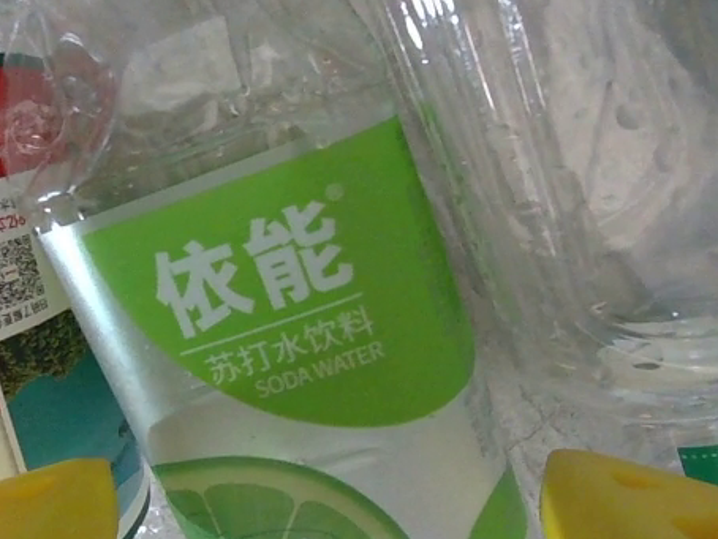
From where the camera sits, does the spot at pixel (x=579, y=117) lie nearer than the green-labelled bottle at (x=288, y=329)? Return a boolean. Answer: false
Taking 10 cm as the threshold, is the spot at pixel (x=15, y=527) beyond it from the camera? Return a boolean. Answer: false
Estimate the distance between the camera and the spot at pixel (x=498, y=465). (in centimeters) Answer: 10.1
Can you tell me whether the spot at pixel (x=375, y=21) or the spot at pixel (x=52, y=258) is closer to the camera? Answer: spot at pixel (x=52, y=258)
The spot at pixel (x=574, y=302) is how far from the camera? (in centimeters) Answer: 14.1
I want to know how far the spot at pixel (x=386, y=13) is from the camera. (in centimeters) Answer: 12.4
Could you tell me how far apart the spot at pixel (x=574, y=302) and the green-labelled bottle at (x=288, y=329) really are? (in centimeters) Answer: 8.1
